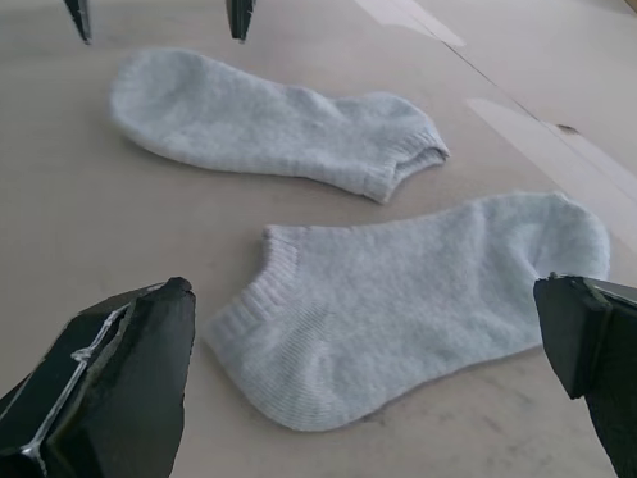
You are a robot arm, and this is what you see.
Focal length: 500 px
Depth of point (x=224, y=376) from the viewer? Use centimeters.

17.1 centimeters

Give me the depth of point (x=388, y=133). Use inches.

11.2 inches

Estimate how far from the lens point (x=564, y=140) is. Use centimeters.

31.7 centimeters

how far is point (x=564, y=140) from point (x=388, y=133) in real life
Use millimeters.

122 millimeters

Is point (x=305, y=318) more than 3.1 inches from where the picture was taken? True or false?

True

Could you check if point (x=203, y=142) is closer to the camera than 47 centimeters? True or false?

True

